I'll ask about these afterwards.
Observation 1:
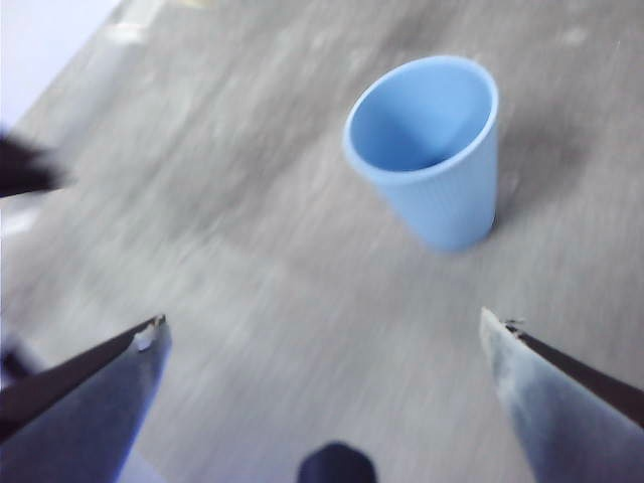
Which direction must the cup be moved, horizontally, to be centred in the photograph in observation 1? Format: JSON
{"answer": "left"}
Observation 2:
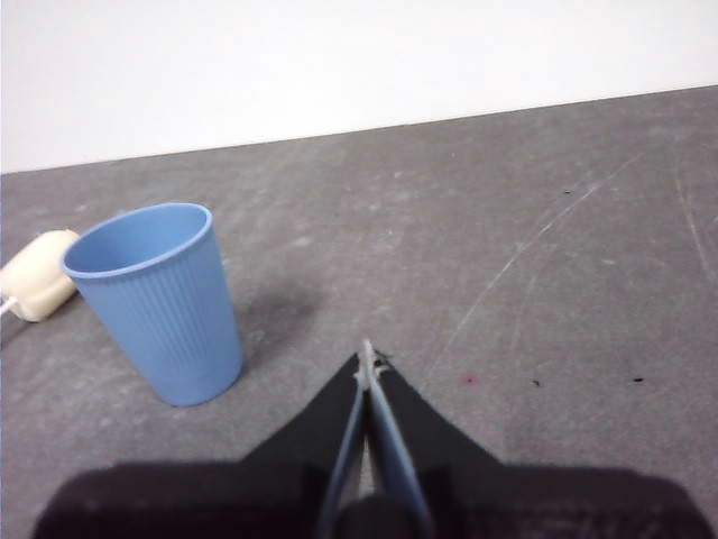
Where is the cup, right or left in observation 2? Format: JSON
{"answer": "left"}
